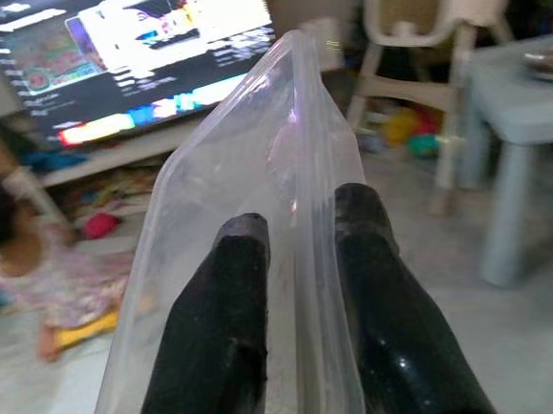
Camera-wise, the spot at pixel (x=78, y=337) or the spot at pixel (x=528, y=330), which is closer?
the spot at pixel (x=528, y=330)

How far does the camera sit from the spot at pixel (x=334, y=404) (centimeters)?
approximately 7.3 cm

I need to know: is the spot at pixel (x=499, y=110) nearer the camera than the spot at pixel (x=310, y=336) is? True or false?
false

